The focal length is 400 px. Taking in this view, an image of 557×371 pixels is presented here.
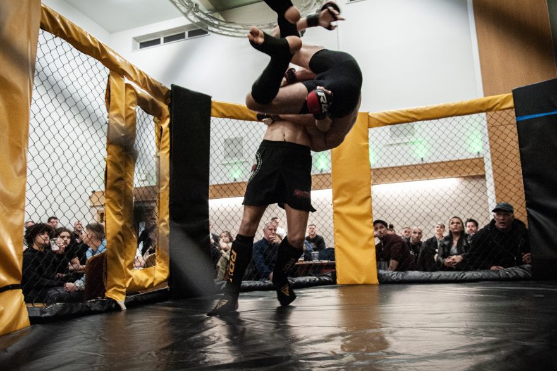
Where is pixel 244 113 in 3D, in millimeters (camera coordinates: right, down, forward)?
(-258, -544, 2997)

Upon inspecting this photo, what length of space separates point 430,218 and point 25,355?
6278 mm

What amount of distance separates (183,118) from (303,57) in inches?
43.6

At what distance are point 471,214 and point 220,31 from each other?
5311 millimetres

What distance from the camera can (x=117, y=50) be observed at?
832 centimetres

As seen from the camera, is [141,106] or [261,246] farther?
[261,246]

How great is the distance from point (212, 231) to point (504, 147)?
14.6 ft

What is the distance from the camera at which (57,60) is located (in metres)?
5.26

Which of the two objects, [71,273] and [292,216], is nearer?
[292,216]

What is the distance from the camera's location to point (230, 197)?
6.91 meters

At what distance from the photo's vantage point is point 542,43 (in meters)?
5.74

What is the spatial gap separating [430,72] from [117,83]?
18.7 ft

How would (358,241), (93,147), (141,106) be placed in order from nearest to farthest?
(141,106), (358,241), (93,147)

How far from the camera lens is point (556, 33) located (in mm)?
5977

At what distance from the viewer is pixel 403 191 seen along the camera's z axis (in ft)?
21.9

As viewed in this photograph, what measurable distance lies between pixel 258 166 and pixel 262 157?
1.8 inches

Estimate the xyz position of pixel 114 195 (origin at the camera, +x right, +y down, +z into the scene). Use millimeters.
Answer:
(-857, 51, 2056)

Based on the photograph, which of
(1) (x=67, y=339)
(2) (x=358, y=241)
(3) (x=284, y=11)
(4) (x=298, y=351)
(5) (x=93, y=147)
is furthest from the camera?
(5) (x=93, y=147)

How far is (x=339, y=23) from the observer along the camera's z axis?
7.27 m

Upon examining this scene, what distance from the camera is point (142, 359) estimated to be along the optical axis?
0.95m

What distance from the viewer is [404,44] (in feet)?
22.3

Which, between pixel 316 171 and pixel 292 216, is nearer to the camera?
pixel 292 216

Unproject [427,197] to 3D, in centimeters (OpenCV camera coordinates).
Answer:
(243, 20, 662)
